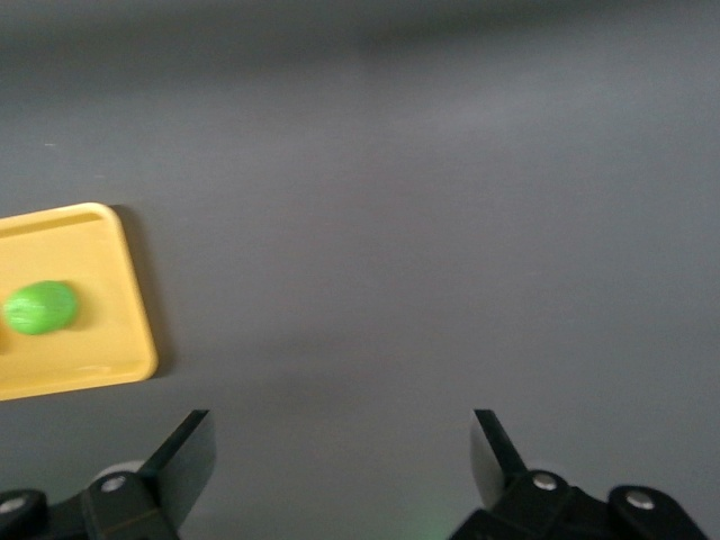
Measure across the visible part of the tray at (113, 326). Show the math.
True span ≈ 26.8 cm
Edges: (55, 208), (81, 389)
Span in the image = √((81 - 55)² + (389 - 208)²) = 183 px
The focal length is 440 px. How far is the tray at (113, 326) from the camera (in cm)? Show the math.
Depth = focal length · true span / span in the image = 440 · 26.8 / 183 = 64.4 cm
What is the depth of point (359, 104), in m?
0.564
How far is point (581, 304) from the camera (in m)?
0.588
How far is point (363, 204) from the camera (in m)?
0.585
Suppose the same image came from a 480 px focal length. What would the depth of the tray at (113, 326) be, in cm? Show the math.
Depth = focal length · true span / span in the image = 480 · 26.8 / 183 = 70.3 cm
